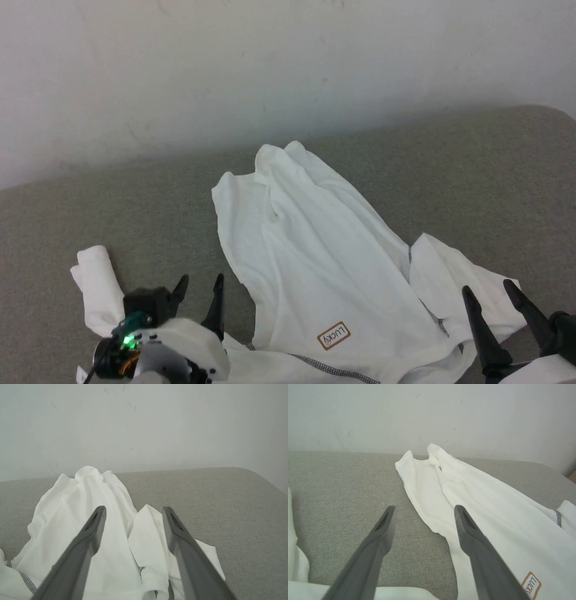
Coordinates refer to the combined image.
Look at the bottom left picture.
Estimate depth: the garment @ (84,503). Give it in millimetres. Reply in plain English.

The garment @ (84,503) sits 356 millimetres from the camera.

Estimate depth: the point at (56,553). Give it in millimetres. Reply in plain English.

The point at (56,553) sits 257 millimetres from the camera.

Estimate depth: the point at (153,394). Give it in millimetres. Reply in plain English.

The point at (153,394) sits 509 millimetres from the camera.

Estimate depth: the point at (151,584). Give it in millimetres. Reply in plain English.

The point at (151,584) sits 198 millimetres from the camera.

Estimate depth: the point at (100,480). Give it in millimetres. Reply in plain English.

The point at (100,480) sits 442 millimetres from the camera.

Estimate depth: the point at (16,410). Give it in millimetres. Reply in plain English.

The point at (16,410) sits 514 millimetres from the camera.

